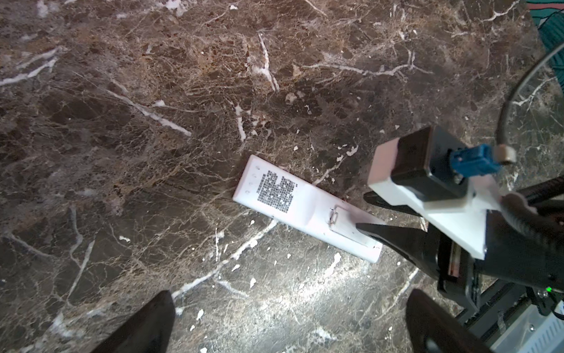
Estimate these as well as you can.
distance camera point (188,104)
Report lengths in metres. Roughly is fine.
Estimated at 0.25m.

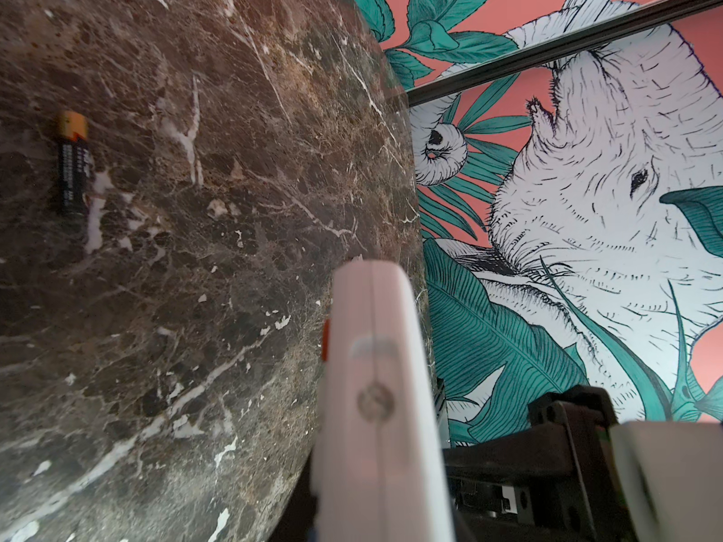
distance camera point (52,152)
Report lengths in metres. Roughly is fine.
Estimated at 0.14m.

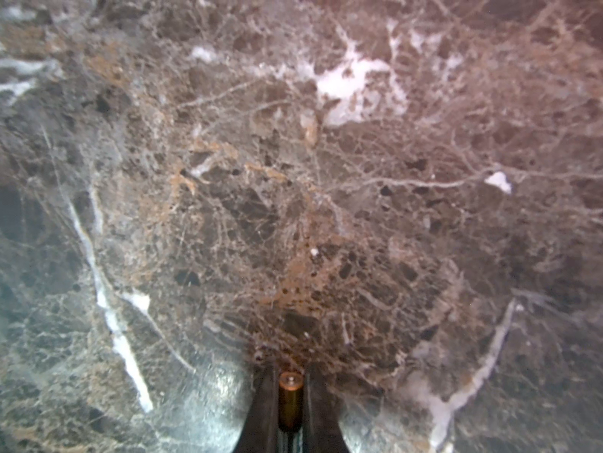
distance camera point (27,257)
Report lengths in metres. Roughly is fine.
Estimated at 0.10m.

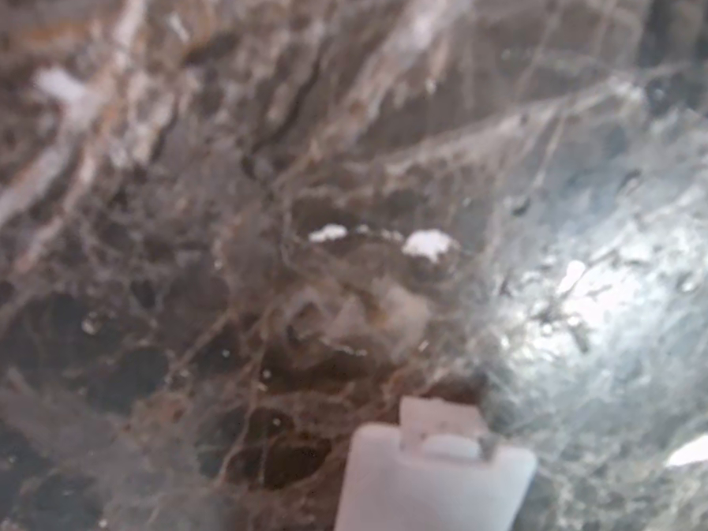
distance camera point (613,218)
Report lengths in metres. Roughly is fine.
Estimated at 0.07m.

